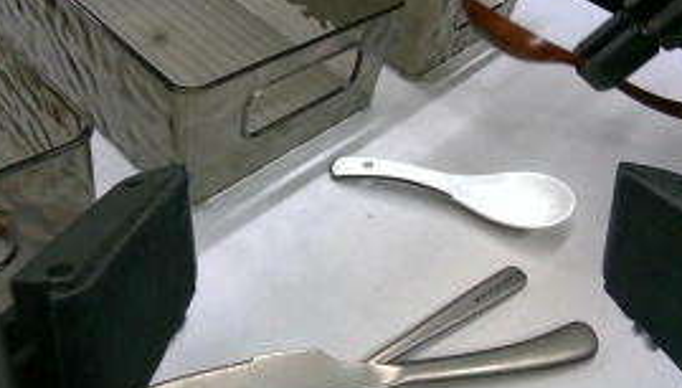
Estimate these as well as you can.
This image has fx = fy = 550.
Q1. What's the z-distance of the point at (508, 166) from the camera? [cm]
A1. I'd estimate 34.5cm.

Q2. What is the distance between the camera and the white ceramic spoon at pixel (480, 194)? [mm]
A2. 308mm.

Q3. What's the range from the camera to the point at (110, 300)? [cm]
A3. Roughly 6.9cm.

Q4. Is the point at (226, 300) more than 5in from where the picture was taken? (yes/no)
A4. yes

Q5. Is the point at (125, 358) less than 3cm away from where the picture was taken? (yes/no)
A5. no

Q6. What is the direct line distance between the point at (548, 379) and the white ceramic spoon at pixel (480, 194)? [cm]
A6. That's roughly 10.2cm.

